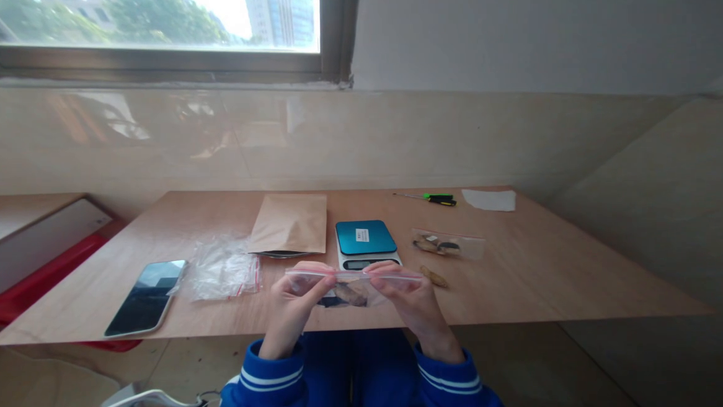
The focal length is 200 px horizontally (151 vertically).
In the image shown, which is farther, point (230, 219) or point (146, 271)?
point (230, 219)

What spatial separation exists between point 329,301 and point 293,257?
0.687ft

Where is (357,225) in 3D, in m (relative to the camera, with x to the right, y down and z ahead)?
(-0.013, 0.074, 0.511)

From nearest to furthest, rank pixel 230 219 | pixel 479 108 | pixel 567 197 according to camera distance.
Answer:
pixel 230 219 → pixel 479 108 → pixel 567 197

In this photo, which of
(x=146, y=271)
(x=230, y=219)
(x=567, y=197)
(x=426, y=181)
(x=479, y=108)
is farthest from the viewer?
(x=567, y=197)

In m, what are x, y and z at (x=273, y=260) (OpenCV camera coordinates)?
(-0.189, 0.165, 0.399)

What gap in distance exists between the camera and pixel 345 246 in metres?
0.45

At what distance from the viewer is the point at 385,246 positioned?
458 mm

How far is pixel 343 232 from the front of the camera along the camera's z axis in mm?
481

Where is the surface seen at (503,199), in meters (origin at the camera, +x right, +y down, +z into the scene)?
(0.455, -0.016, 0.726)

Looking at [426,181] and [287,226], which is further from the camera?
[426,181]

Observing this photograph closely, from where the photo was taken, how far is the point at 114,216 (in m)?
0.57

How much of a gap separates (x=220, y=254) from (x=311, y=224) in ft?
0.71

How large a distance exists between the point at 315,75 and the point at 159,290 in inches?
26.54

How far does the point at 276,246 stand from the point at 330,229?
6.03 inches

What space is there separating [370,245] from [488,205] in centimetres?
46.1

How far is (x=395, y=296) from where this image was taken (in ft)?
0.75

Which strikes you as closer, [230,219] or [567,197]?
[230,219]

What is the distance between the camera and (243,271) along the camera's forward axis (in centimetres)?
36.4

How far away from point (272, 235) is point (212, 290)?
17.1 centimetres

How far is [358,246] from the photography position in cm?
44.8

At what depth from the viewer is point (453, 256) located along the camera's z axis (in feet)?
1.61

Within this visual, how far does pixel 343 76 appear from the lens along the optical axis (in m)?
0.46
